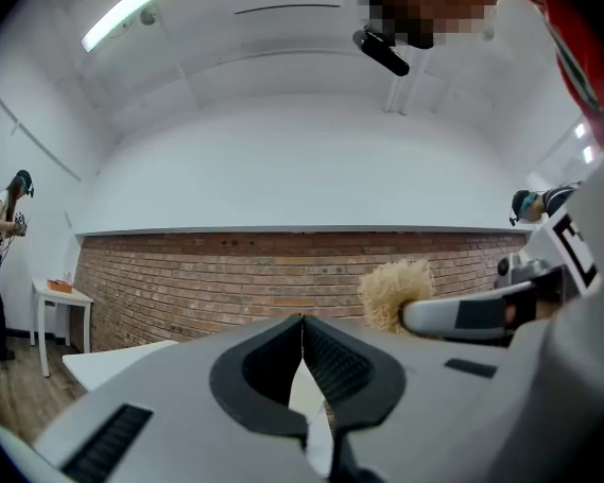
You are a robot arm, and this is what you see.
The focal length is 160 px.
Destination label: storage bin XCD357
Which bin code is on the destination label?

XCD357

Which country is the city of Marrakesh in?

Marrakesh is in Morocco.

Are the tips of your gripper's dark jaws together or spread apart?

Together at the tips

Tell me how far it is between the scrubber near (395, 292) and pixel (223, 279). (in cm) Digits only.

98.7

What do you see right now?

I see my dark gripper jaws in front of a pale surface, a tan bristly object to the right, a brick and white wall behind, and people around the room.

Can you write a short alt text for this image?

Wrist-level view of a gripper's dark jaws in a white room with a brick lower wall and people wearing headgear.

